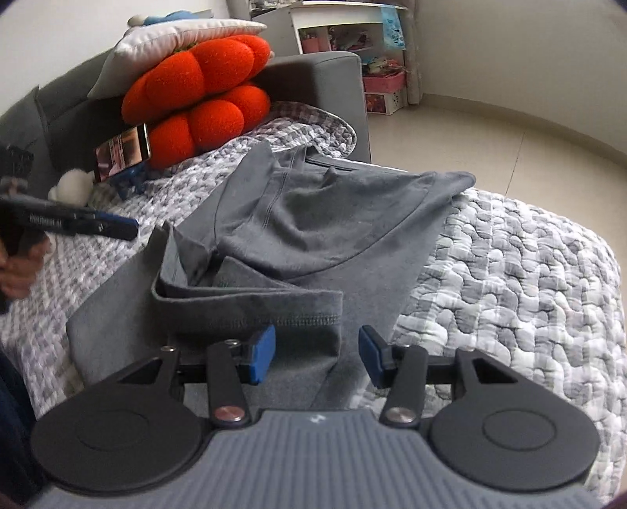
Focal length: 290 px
pixel (x=526, y=129) depth:
134.0 cm
less depth (pixel (x=289, y=388) vs pixel (x=549, y=147)):
Pixel (x=289, y=388)
depth of pixel (x=452, y=244):
23.6 cm
closest between pixel (x=417, y=35) and pixel (x=484, y=150):
Pixel (x=484, y=150)
